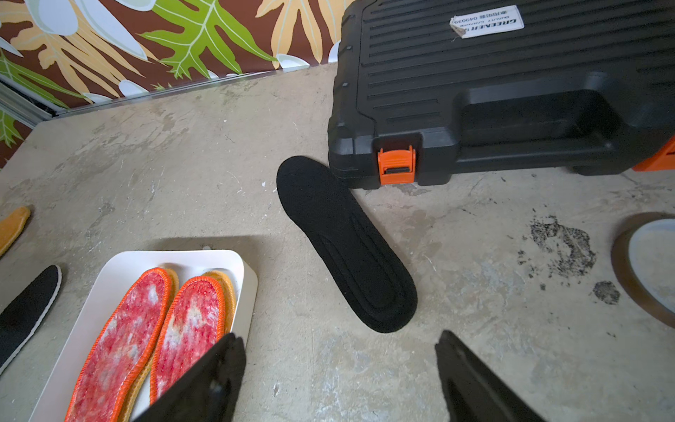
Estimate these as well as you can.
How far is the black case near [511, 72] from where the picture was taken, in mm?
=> 219 millimetres
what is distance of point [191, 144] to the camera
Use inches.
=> 15.9 inches
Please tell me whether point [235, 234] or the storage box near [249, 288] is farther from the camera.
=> point [235, 234]
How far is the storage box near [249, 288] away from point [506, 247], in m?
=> 0.261 metres
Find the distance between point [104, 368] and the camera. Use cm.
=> 24.0 centimetres
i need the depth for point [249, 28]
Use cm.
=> 40.4 centimetres
